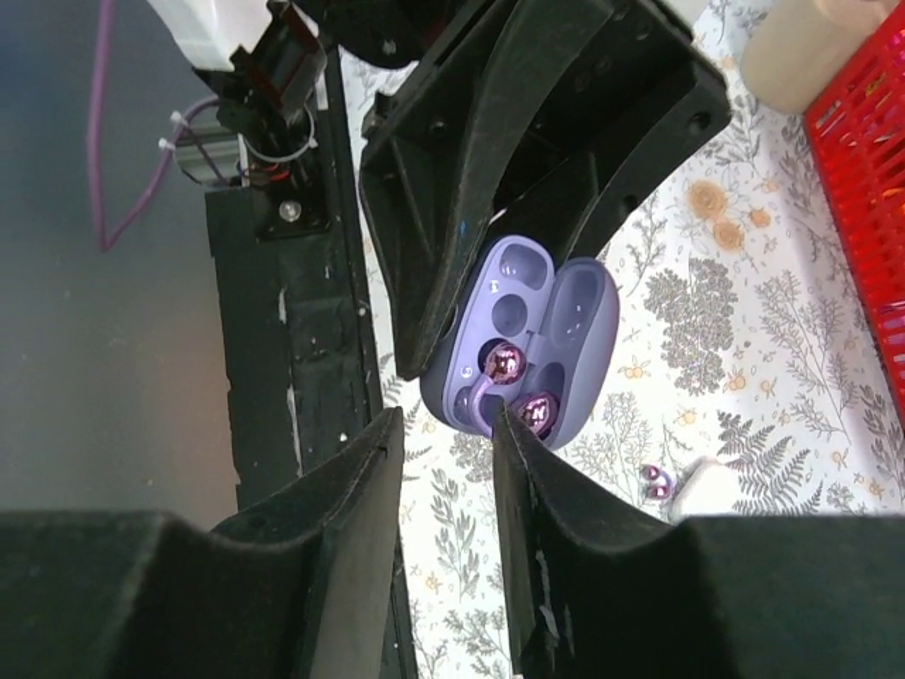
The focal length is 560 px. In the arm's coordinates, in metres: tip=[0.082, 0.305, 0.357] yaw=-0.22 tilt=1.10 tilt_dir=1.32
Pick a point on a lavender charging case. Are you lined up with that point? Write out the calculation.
Lavender charging case: pixel (557, 314)
Spot straight below the gripper: (445, 425)
Offset right in the image ≈ 0.035 m
Offset up in the image ≈ 0.033 m
Image right, in the arm's axes = (cos(yaw), sin(yaw)) = (cos(-0.22), sin(-0.22)) = (0.976, -0.218)
Image up, in the arm's axes = (-sin(yaw), cos(yaw)) = (0.218, 0.976)
Move = offset right × image right + offset up × image up = 0.035 × (0.976, -0.218) + 0.033 × (0.218, 0.976) = (0.041, 0.025) m
Goal = tip + move = (0.082, 0.305) + (0.041, 0.025) = (0.123, 0.330) m
Distance to move = √(0.041² + 0.025²) = 0.048 m
Lined up (within 0.02 m)? 0.048 ≥ 0.02, so no
